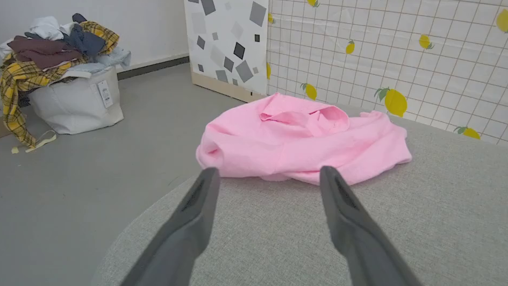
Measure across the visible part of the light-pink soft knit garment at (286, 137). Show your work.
Real size ≈ 26.2 cm
Edge pixels: (205, 131), (407, 148)
Size in pixels = sqrt((407 - 205)^2 + (148 - 131)^2) = 203 px
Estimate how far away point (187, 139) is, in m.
1.110
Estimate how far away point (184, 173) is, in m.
0.928
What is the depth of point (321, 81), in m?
1.062
